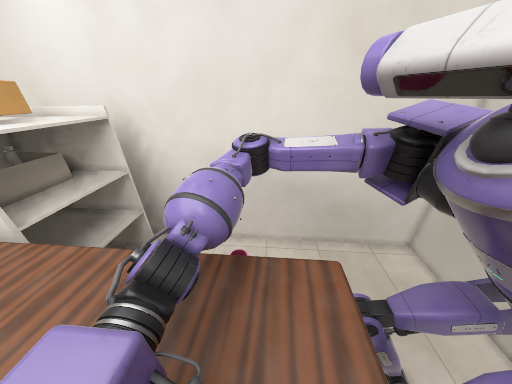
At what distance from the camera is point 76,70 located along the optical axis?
102.8 centimetres

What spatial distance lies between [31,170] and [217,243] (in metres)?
1.095

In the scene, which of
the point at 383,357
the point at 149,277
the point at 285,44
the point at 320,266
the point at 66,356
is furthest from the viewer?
the point at 285,44

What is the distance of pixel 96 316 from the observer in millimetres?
295

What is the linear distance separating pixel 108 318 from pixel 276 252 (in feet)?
4.217

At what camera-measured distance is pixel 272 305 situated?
306 millimetres

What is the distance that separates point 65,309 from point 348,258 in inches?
56.68

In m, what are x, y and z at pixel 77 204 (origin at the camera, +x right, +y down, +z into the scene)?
(-1.207, 0.084, 1.219)

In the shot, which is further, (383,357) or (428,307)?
(383,357)

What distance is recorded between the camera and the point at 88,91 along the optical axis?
1.075 m

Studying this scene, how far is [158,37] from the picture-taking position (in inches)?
36.34

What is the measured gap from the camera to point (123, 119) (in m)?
1.136

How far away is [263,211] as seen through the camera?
1375 millimetres

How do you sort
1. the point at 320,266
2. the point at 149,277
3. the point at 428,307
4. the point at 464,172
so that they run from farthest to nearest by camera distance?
the point at 428,307 → the point at 320,266 → the point at 464,172 → the point at 149,277

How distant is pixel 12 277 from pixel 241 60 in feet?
3.647

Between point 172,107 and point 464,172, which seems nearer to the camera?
point 464,172

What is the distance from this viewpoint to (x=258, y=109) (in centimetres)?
104.2

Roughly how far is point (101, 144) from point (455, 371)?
2.007 meters

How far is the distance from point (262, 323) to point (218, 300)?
0.084 meters

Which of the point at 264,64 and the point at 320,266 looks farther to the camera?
the point at 264,64

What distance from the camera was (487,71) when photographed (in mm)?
168

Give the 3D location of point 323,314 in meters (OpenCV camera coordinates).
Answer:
(0.109, 0.198, 0.292)

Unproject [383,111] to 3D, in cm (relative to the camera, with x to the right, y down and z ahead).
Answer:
(70.1, -44.3, 99.2)
